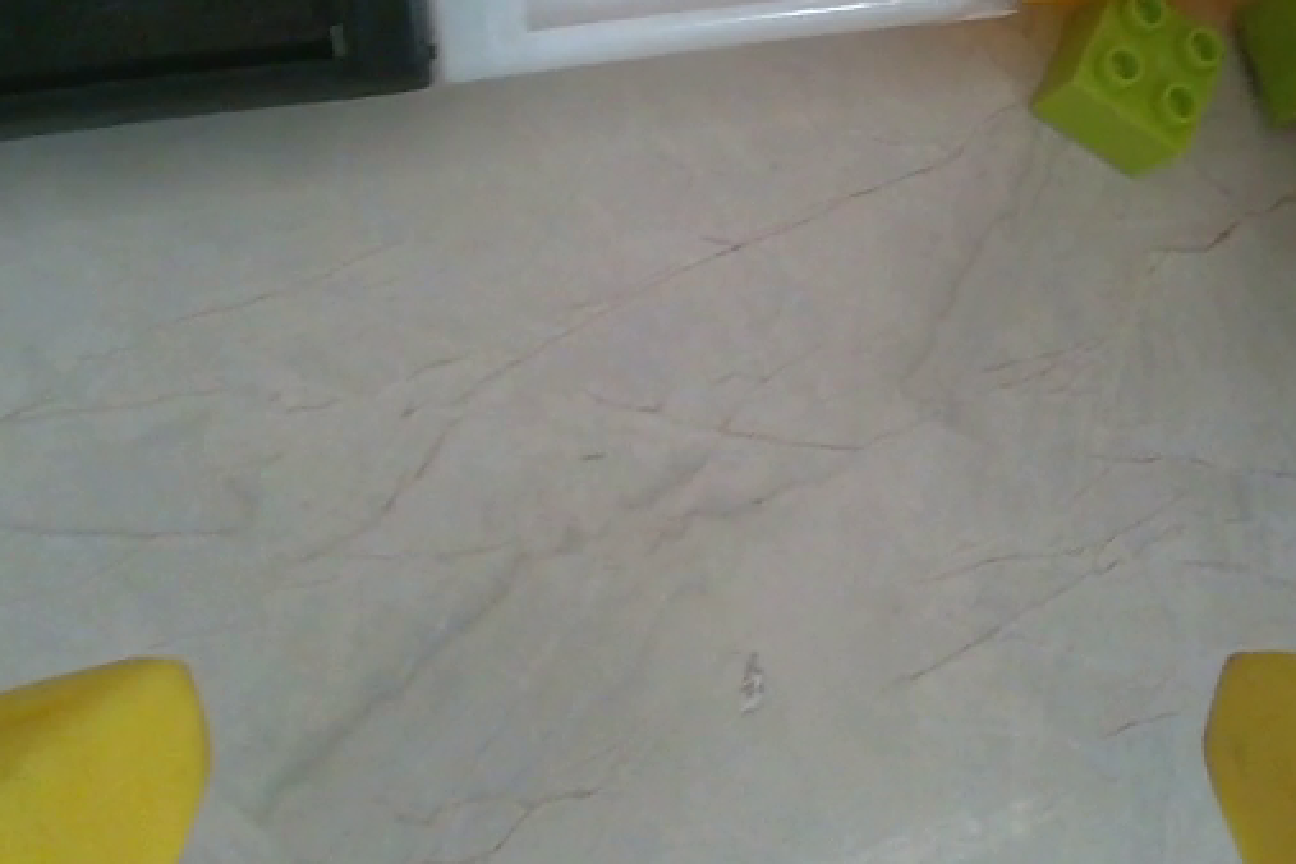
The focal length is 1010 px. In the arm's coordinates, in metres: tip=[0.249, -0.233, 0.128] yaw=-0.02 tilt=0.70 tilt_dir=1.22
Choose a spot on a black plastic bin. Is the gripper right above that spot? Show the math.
Black plastic bin: at (21, 39)
Spot straight below the gripper: (555, 618)
Offset right in the image ≈ -0.091 m
Offset up in the image ≈ 0.093 m
Image right, in the arm's axes = (cos(yaw), sin(yaw)) = (cos(-0.02), sin(-0.02)) = (1.000, -0.020)
Image up, in the arm's axes = (-sin(yaw), cos(yaw)) = (0.020, 1.000)
Move = offset right × image right + offset up × image up = -0.091 × (1.000, -0.020) + 0.093 × (0.020, 1.000) = (-0.089, 0.095) m
Target = tip + move = (0.249, -0.233) + (-0.089, 0.095) = (0.160, -0.138) m
Length of the move = √((-0.089)² + 0.095²) = 0.130 m
Lined up (within 0.02 m)? 0.130 ≥ 0.02, so no
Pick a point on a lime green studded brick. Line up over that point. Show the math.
Lime green studded brick: at (1128, 85)
Spot straight below the gripper: (555, 618)
Offset right in the image ≈ 0.120 m
Offset up in the image ≈ 0.111 m
Image right, in the arm's axes = (cos(yaw), sin(yaw)) = (cos(-0.02), sin(-0.02)) = (1.000, -0.020)
Image up, in the arm's axes = (-sin(yaw), cos(yaw)) = (0.020, 1.000)
Move = offset right × image right + offset up × image up = 0.120 × (1.000, -0.020) + 0.111 × (0.020, 1.000) = (0.122, 0.109) m
Target = tip + move = (0.249, -0.233) + (0.122, 0.109) = (0.371, -0.124) m
Length of the move = √(0.122² + 0.109²) = 0.164 m
Lined up before the move (within 0.02 m)? 0.164 ≥ 0.02, so no
